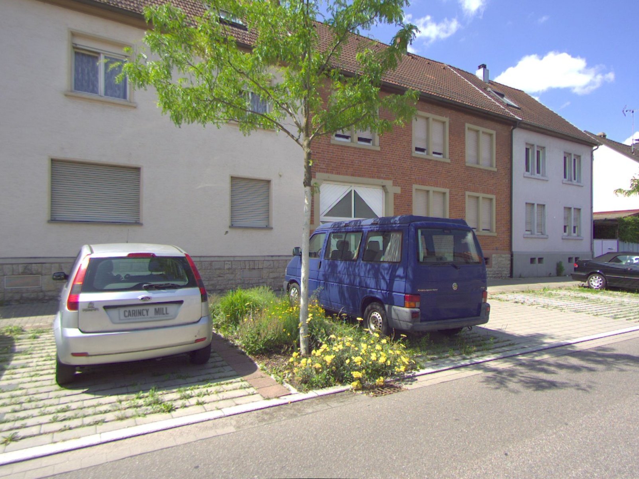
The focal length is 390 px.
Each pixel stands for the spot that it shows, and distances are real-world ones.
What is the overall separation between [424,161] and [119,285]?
14067 mm

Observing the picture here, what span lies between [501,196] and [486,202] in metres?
0.97

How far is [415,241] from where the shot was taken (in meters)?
5.82

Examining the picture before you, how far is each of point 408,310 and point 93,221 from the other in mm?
8269

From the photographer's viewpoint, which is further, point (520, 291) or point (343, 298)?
point (520, 291)

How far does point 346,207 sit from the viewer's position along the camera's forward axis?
14.3 metres

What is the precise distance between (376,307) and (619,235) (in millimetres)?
26136

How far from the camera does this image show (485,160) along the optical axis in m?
18.4

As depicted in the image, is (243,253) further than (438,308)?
Yes

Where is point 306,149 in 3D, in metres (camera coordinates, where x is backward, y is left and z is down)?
(-5.54, 0.19, -1.22)

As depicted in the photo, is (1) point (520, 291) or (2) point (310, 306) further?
(1) point (520, 291)

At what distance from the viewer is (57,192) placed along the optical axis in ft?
31.5

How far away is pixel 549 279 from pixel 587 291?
13.0ft

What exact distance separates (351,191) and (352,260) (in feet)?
26.1

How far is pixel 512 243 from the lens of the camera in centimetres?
1925

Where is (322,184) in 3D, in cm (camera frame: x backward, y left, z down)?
(-1380, -9, -186)

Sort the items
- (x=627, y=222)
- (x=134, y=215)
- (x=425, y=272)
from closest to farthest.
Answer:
1. (x=425, y=272)
2. (x=134, y=215)
3. (x=627, y=222)

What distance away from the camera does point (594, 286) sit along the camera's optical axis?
1434 centimetres

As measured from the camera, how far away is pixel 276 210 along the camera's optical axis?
41.3 feet

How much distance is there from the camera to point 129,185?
10441mm

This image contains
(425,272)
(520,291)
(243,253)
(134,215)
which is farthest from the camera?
(520,291)

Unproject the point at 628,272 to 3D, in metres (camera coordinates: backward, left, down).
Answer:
(-13.88, -10.83, 1.10)

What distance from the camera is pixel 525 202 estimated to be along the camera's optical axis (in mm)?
20050
